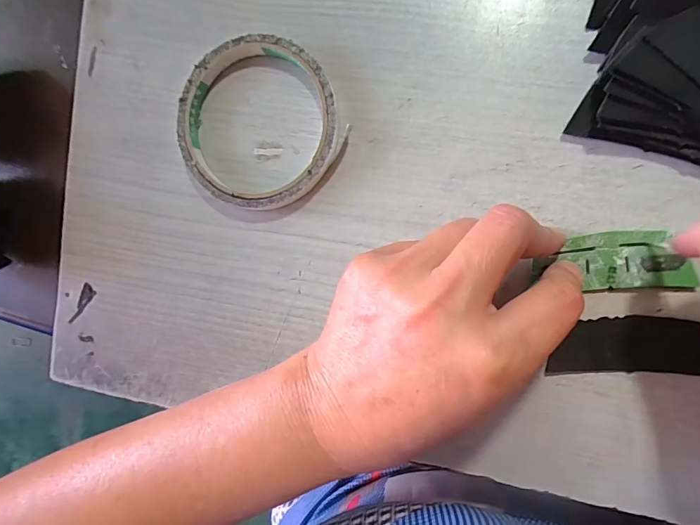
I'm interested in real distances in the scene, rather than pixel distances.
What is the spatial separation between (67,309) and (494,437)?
0.834 ft

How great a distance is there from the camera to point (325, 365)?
178 mm

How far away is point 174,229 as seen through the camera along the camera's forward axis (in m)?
0.24

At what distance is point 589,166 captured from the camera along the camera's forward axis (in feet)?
0.62

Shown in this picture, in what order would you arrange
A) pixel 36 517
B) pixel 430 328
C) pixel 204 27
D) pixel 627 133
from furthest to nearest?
pixel 204 27
pixel 36 517
pixel 627 133
pixel 430 328

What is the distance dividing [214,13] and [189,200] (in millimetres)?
104

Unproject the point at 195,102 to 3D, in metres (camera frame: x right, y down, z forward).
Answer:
(-0.083, -0.088, 0.231)

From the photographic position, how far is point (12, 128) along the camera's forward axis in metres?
0.28

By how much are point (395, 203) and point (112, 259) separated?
169 mm

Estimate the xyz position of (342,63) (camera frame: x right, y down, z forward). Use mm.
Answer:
(-3, -105, 216)

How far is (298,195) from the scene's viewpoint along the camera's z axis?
0.22 m

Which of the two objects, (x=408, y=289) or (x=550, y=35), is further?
(x=550, y=35)

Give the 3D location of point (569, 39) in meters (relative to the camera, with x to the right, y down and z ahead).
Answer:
(0.108, -0.110, 0.190)

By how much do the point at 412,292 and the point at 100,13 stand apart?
24.5 centimetres

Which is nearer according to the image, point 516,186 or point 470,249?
point 470,249

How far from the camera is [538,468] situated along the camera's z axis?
0.20 m

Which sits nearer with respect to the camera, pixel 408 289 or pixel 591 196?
pixel 408 289

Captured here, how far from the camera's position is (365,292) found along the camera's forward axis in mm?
162

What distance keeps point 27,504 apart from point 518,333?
0.23m

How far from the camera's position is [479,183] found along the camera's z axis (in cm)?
20.2

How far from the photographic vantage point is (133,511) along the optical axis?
0.618 ft

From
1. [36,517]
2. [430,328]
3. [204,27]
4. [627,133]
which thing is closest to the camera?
[430,328]

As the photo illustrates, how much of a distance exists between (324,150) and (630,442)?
0.689 feet
